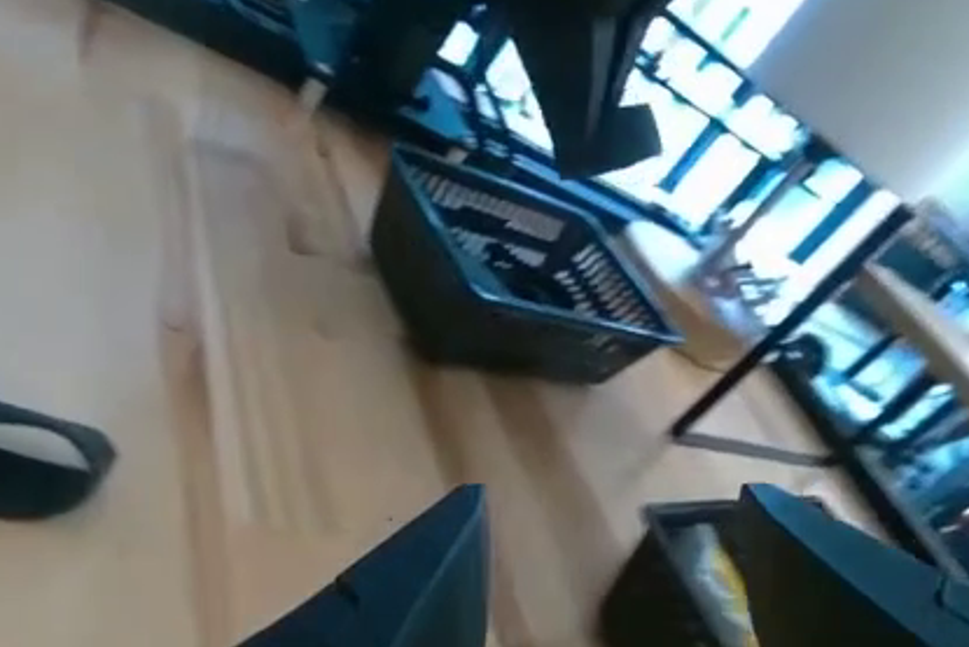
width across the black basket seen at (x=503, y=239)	6.6 inches
